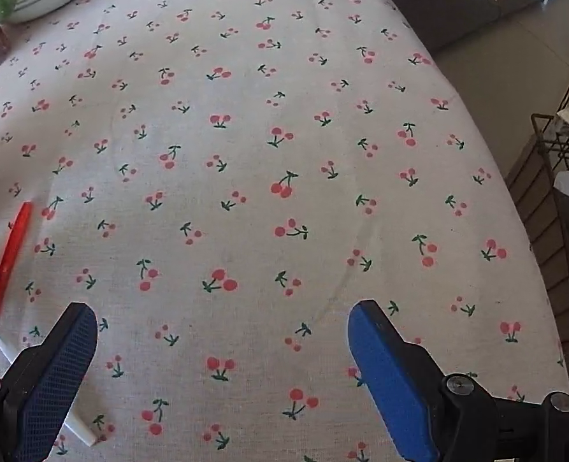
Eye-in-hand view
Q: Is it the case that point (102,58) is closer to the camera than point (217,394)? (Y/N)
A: N
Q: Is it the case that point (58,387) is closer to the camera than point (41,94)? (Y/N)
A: Y
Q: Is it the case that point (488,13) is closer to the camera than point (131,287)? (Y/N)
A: N
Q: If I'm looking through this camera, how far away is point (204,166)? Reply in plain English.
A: As far as I can tell, point (204,166) is 231 mm from the camera.
